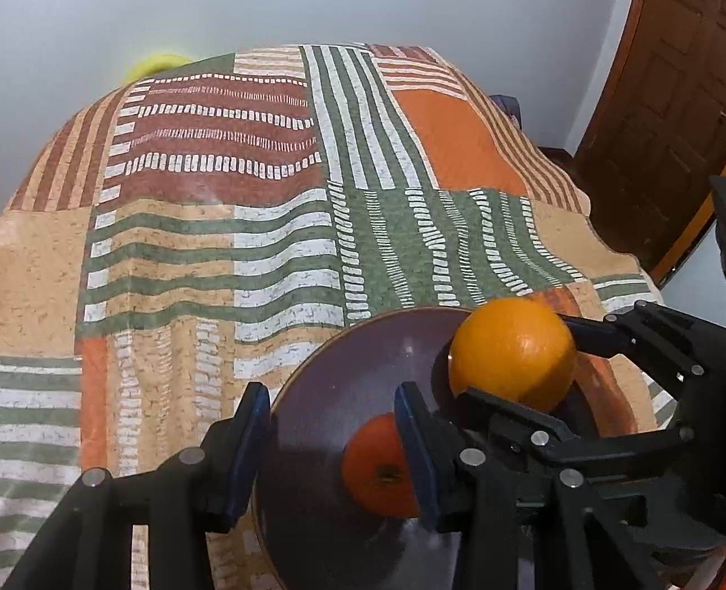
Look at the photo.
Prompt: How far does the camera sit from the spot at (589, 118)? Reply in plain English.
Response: The camera sees the spot at (589, 118) at a depth of 153.6 cm.

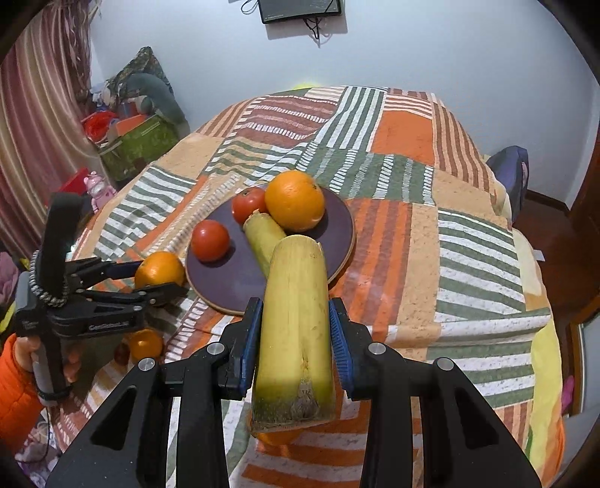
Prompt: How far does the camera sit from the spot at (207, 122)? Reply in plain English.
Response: The camera sees the spot at (207, 122) at a depth of 46.8 cm.

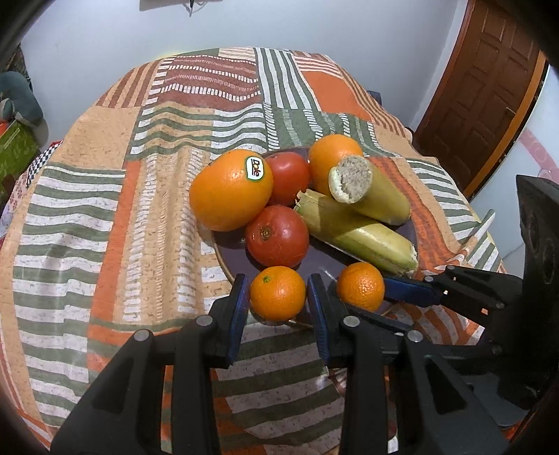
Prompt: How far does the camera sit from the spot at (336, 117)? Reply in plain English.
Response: The camera sees the spot at (336, 117) at a depth of 32.8 cm.

